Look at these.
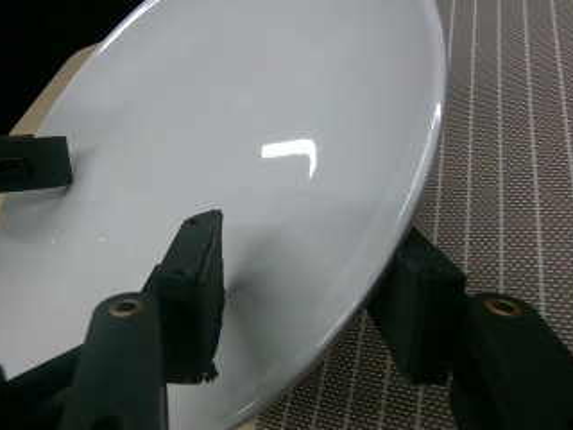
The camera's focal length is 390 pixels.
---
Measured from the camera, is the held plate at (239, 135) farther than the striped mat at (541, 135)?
no
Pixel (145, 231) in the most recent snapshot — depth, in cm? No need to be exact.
15 cm
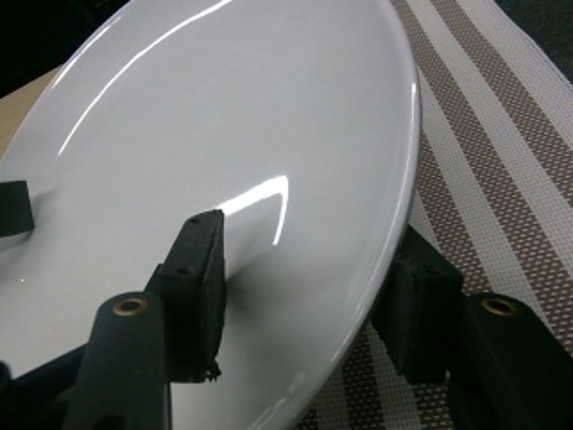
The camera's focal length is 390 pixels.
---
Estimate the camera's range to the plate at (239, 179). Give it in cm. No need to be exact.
13 cm
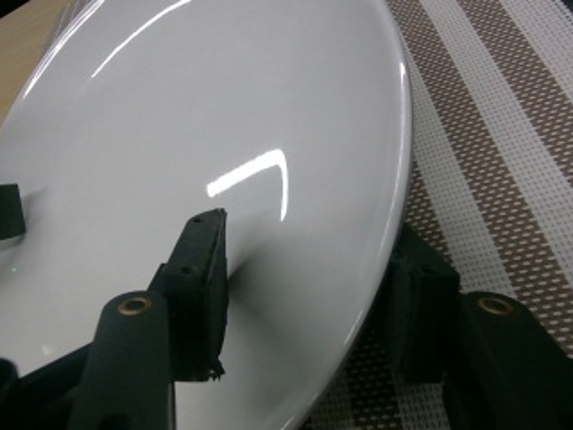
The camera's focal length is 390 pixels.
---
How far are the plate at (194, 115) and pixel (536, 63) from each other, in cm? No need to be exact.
12 cm
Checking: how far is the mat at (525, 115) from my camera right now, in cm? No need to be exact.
12 cm
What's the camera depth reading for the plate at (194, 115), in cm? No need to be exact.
15 cm
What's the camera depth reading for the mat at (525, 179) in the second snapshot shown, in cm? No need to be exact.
16 cm
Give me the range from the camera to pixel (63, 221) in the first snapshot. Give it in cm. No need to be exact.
17 cm
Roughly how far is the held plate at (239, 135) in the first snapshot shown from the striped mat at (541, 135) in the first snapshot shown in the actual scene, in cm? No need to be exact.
14 cm
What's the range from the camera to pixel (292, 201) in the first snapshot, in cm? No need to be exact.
10 cm
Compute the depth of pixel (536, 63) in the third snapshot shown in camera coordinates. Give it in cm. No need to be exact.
13 cm
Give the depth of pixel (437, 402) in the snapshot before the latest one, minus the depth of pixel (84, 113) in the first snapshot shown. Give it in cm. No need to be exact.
-6 cm
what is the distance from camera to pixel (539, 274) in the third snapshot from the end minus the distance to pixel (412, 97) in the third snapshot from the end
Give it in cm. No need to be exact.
7 cm
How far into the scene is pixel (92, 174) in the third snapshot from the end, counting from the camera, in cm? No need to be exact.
18 cm
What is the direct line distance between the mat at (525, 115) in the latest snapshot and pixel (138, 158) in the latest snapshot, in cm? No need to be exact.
14 cm
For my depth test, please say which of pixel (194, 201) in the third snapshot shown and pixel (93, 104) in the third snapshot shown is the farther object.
pixel (93, 104) in the third snapshot shown
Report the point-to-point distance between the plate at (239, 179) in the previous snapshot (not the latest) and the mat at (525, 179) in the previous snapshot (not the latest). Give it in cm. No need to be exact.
11 cm
